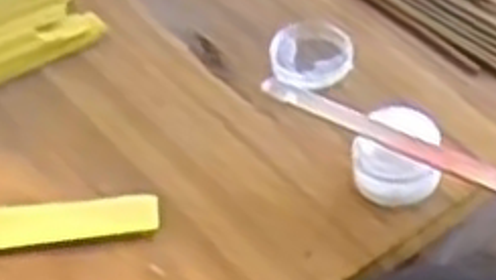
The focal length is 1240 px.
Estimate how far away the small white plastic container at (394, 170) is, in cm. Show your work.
Opposite edges: (396, 105), (396, 208)
Actual span ~ 4.4 cm
Span in pixels = 208 - 105 = 103 px
Depth = focal length * actual span / span in pixels = 1240 * 4.4 / 103 = 53.0 cm
